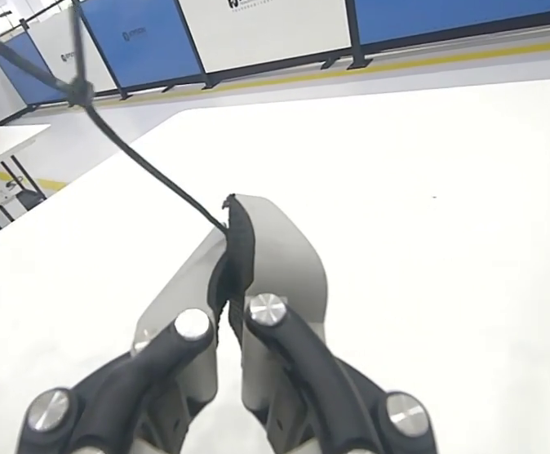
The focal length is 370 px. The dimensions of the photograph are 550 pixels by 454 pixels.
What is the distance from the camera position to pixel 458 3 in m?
1.54

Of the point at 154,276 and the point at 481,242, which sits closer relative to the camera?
the point at 481,242

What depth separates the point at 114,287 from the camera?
34.4 cm

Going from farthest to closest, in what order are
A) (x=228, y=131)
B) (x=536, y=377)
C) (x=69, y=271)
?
1. (x=228, y=131)
2. (x=69, y=271)
3. (x=536, y=377)

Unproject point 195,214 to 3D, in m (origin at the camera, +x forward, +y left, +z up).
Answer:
(0.396, 0.089, 0.015)

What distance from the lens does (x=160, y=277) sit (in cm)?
33.6

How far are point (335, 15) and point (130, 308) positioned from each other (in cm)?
210.8

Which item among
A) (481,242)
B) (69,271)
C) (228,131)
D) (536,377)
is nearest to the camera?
(536,377)

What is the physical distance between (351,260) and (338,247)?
0.02 meters

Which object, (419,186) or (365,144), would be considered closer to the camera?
(419,186)

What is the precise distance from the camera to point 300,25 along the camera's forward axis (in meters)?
2.11

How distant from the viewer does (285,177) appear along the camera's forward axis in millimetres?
404

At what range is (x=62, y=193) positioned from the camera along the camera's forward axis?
542 mm

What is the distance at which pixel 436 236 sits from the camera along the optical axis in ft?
0.93

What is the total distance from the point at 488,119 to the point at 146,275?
14.92 inches

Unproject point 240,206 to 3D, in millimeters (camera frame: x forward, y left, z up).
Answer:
(112, 11, 6)

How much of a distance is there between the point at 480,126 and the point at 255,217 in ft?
1.18

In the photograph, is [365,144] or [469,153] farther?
[365,144]

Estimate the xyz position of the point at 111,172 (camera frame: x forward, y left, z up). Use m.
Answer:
(0.547, 0.255, 0.085)

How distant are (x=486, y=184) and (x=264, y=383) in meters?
0.29

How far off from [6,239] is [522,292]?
57.6cm

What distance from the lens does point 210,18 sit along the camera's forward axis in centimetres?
235.2

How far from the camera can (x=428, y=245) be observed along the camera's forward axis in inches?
10.91
